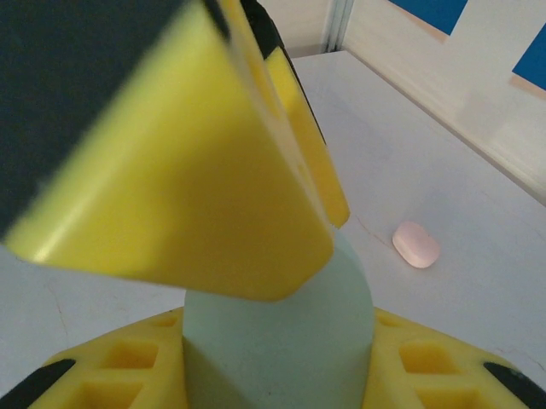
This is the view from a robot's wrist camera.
| the spot at pixel column 450, row 155 camera distance | 56.1 cm |
| the spot at pixel column 426, row 142/the spot at pixel column 84, row 261 farther from lens | the spot at pixel column 426, row 142 |
| the spot at pixel column 325, row 83 camera distance | 67.0 cm |
| depth reading for the spot at pixel column 354, row 18 | 74.8 cm |
| the spot at pixel column 215, row 336 depth from viewpoint | 7.1 cm |
| the spot at pixel column 426, row 142–the spot at pixel column 89, row 285 distance | 54.9 cm |
| distance from the spot at pixel column 215, row 336 to the spot at pixel column 84, row 261 | 4.3 cm |
